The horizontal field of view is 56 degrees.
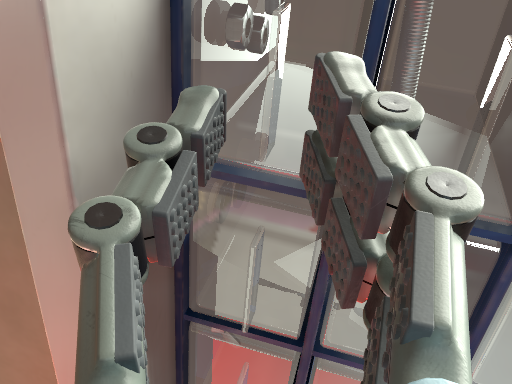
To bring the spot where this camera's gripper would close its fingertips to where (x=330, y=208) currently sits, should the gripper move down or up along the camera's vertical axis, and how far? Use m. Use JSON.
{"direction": "down", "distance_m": 0.023}

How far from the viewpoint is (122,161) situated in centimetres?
17.0

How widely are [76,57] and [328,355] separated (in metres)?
0.194

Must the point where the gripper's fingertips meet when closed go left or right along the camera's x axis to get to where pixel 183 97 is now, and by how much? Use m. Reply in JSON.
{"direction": "left", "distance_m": 0.024}

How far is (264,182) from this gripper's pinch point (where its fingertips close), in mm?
66

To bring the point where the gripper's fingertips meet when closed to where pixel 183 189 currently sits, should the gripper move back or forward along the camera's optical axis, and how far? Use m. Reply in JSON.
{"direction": "back", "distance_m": 0.033}

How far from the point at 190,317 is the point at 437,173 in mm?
202

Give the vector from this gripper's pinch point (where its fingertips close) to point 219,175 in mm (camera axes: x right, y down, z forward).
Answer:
(-19, 11, 69)

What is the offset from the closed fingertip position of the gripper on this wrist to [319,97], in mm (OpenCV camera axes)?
(14, -8, -12)

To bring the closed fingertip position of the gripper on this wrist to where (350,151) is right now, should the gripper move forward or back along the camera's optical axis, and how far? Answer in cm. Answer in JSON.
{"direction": "back", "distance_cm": 3.7}

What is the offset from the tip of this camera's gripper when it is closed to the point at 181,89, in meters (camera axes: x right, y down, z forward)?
(-0.033, -0.023, 0.050)

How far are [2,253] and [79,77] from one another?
0.507m

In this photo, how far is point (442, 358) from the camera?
70 mm

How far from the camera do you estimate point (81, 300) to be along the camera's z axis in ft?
0.304

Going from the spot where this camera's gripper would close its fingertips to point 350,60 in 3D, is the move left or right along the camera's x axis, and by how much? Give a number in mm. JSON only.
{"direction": "right", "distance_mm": 23}

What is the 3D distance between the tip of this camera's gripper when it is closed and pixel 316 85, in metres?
0.020

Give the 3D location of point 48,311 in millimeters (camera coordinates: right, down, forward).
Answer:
(-76, 44, 177)

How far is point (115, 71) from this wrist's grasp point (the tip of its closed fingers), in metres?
0.052

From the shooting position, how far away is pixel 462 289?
81 mm

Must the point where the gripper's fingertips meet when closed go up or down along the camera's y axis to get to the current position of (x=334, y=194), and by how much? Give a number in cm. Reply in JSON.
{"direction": "down", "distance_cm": 1.9}
